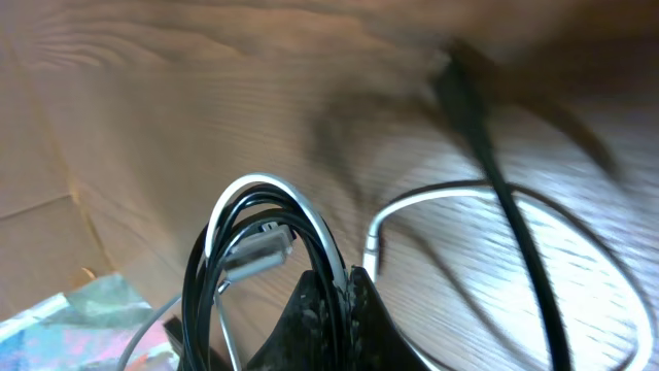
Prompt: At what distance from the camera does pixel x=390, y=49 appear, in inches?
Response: 4.7

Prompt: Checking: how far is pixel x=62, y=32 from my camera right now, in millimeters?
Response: 355

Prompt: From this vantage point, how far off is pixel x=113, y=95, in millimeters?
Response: 324

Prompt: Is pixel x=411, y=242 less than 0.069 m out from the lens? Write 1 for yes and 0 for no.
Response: 0

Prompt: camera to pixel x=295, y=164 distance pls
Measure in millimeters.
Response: 179

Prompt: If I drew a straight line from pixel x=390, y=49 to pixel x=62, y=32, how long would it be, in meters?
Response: 0.404

